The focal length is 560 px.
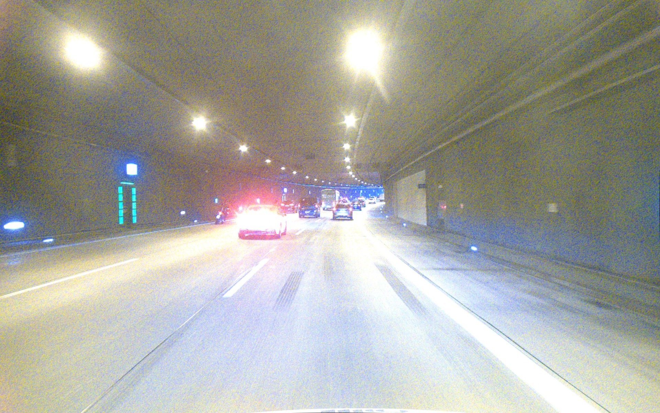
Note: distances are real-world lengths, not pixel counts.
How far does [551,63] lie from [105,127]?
62.9 ft

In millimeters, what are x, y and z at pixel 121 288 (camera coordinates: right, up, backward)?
(-3786, -1440, -9800)

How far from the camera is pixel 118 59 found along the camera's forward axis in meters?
13.5

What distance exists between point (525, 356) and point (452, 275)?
21.2ft

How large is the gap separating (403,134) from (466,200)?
31.9 feet

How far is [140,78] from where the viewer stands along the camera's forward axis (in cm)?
1552

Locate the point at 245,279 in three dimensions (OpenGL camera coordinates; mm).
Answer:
(-1786, -1456, -11031)

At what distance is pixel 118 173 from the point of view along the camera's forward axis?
27290 millimetres

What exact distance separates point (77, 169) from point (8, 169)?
4.98m

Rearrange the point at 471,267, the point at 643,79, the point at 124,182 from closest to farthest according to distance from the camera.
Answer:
the point at 643,79
the point at 471,267
the point at 124,182

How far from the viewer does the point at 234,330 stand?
6.61 meters

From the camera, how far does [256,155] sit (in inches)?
1685

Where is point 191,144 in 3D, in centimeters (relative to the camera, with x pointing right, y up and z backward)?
(-879, 341, -3393)

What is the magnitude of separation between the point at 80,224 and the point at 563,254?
18.9 m

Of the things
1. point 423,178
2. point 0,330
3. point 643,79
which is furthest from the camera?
point 423,178

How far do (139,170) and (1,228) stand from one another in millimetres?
12686

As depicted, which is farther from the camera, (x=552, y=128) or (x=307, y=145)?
(x=307, y=145)

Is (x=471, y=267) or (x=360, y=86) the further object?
(x=360, y=86)

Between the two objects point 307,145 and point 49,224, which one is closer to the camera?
point 49,224

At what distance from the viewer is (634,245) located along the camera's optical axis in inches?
408

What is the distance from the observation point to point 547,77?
14.1m

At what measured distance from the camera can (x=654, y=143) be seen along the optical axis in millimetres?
9629

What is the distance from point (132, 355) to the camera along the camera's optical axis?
219 inches
